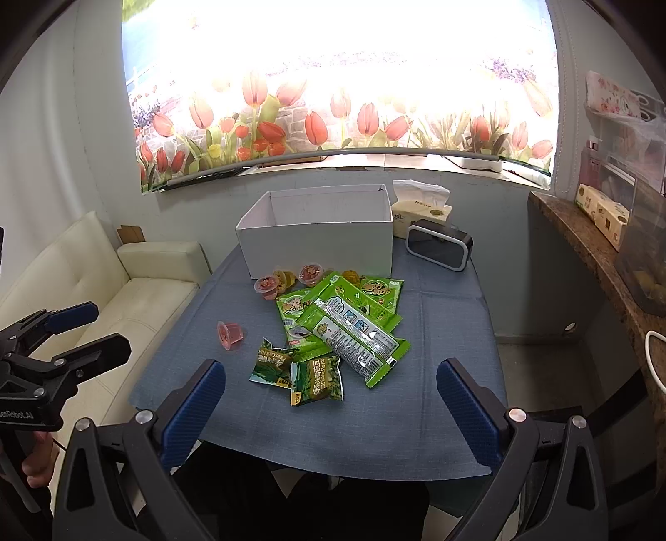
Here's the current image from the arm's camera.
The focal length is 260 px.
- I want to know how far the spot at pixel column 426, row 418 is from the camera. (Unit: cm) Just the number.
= 27.2
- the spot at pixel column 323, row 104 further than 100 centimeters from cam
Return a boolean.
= False
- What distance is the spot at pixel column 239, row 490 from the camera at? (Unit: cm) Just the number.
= 31.7
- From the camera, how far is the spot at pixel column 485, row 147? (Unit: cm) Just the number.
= 55.7
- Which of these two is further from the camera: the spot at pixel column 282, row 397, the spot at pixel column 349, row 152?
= spot at pixel column 349, row 152
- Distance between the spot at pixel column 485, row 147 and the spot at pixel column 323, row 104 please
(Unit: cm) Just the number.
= 47.6
